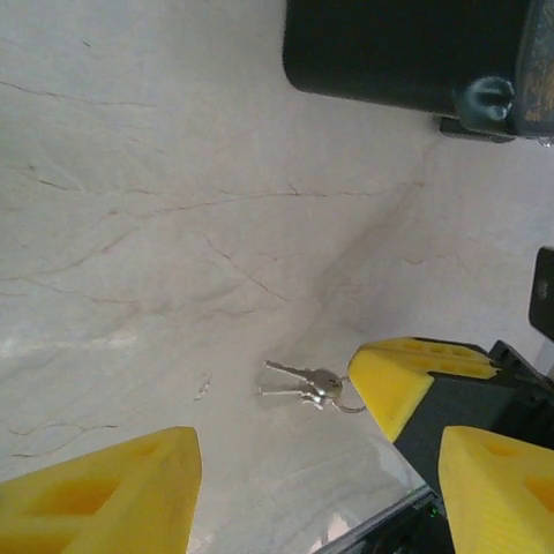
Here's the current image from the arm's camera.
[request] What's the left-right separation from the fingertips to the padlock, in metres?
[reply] right 0.042m
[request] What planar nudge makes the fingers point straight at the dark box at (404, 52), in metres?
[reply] right 0.024m / up 0.074m
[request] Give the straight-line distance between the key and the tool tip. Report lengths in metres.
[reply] about 0.162m
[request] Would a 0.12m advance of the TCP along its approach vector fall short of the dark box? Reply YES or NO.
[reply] NO
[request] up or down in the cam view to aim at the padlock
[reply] up
